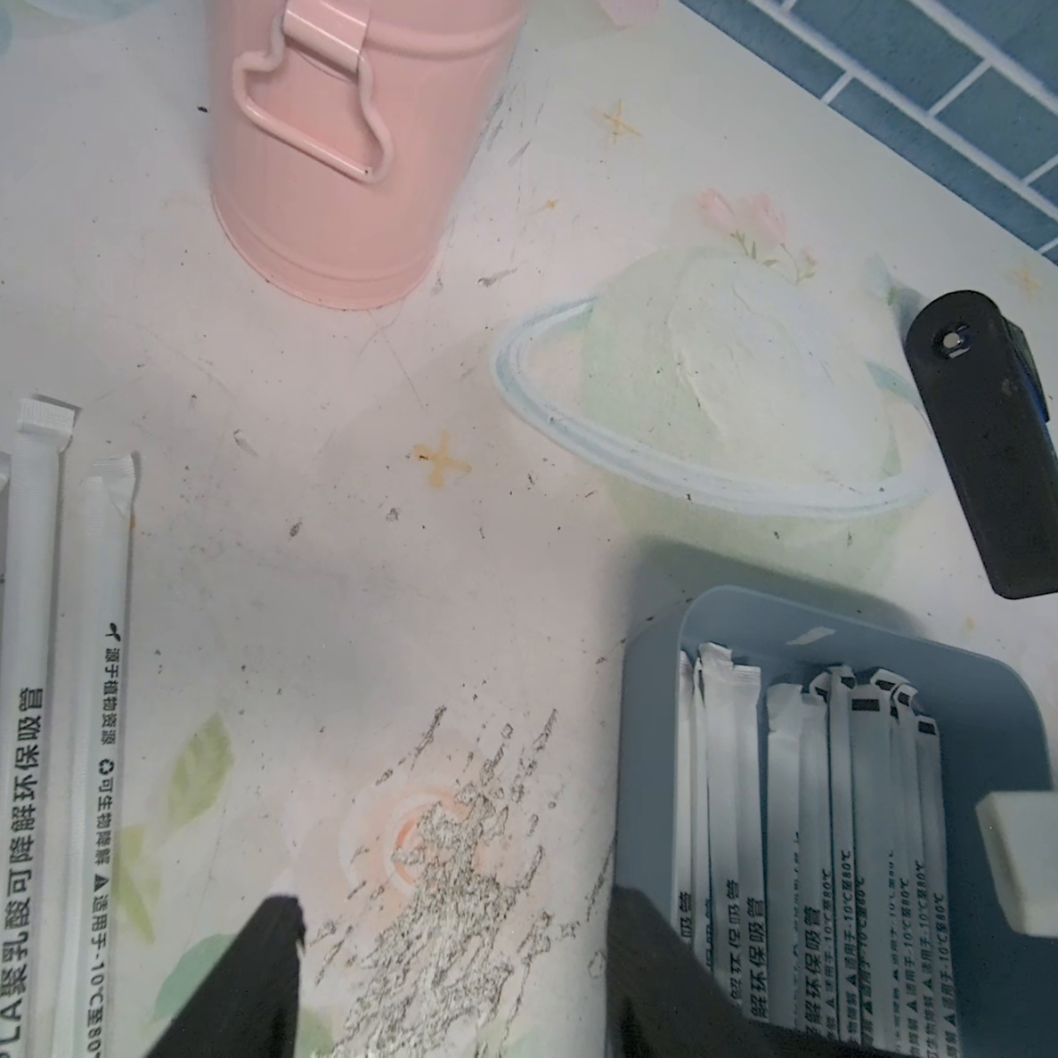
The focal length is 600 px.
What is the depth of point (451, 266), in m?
0.259
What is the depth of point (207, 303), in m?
0.221
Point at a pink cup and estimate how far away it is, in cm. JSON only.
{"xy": [355, 80], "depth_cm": 15.2}
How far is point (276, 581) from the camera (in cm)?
20.7
